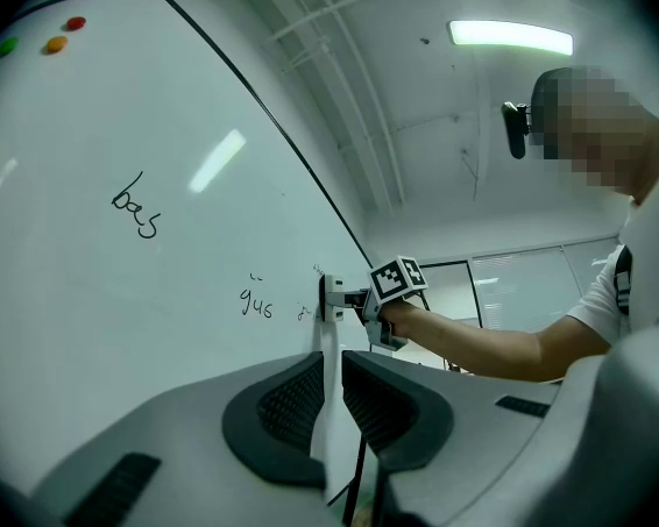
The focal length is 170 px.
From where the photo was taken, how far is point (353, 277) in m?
0.588

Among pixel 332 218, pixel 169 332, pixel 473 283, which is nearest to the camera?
pixel 169 332

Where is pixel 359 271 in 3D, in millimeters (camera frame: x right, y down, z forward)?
(111, 30, 650)

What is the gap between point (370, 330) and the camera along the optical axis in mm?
310

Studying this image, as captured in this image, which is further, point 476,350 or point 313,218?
point 313,218

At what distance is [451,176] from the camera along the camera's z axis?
207.1 cm

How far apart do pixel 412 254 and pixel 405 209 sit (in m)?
0.739

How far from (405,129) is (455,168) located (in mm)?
912

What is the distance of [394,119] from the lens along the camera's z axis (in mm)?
1624

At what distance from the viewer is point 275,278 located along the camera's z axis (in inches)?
11.13

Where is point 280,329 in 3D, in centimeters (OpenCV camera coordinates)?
(-8.1, 10.9, 27.0)

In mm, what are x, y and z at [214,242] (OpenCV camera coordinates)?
(-145, -27, 198)

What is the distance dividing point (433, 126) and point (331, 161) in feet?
4.310

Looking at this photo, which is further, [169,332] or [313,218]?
[313,218]

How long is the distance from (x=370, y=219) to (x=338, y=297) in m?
2.468

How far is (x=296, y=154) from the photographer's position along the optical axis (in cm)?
39.1

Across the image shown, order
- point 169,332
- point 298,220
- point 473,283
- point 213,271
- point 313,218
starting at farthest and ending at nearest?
point 473,283 → point 313,218 → point 298,220 → point 213,271 → point 169,332

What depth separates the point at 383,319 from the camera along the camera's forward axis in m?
0.299

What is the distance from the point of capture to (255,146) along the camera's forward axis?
277mm

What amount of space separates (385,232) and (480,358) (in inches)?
92.99

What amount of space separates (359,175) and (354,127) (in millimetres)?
774

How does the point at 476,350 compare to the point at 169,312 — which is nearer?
the point at 169,312

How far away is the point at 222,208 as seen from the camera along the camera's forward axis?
0.214 m
